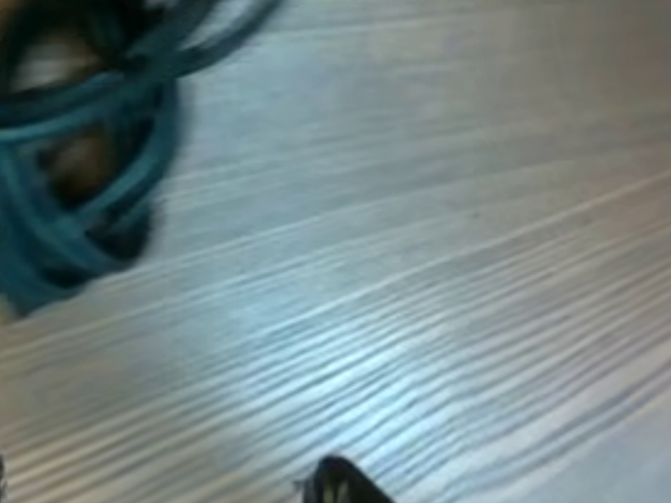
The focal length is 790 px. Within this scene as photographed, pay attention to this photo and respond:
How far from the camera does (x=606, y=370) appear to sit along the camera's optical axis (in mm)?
459

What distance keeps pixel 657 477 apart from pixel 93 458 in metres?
0.41

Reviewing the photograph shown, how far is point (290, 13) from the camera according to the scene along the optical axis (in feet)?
0.82

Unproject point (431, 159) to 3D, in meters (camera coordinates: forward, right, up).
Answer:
(0.315, 0.035, 0.036)

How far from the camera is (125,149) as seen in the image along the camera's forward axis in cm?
21.5

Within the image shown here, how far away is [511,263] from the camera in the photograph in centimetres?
37.0

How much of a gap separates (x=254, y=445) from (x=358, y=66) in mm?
139

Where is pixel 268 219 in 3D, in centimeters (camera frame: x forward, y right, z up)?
(26.5, -2.3, 1.1)

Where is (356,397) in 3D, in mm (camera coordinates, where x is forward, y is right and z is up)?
(321, 6, -57)

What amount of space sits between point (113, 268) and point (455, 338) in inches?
7.02

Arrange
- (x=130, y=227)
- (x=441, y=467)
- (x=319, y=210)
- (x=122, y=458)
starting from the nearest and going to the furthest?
(x=130, y=227) → (x=122, y=458) → (x=319, y=210) → (x=441, y=467)

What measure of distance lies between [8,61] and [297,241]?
0.12 meters

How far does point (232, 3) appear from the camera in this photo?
23.3 centimetres

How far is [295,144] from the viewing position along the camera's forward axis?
0.27 m

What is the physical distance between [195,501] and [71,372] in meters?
0.08

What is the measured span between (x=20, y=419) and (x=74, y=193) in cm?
6.8

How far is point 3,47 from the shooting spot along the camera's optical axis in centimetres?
18.7

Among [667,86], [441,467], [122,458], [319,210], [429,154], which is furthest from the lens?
[667,86]

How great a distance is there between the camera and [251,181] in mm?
255

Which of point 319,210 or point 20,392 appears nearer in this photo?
point 20,392

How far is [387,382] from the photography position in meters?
0.33

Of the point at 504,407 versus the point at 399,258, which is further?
the point at 504,407

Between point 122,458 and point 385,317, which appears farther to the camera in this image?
point 385,317
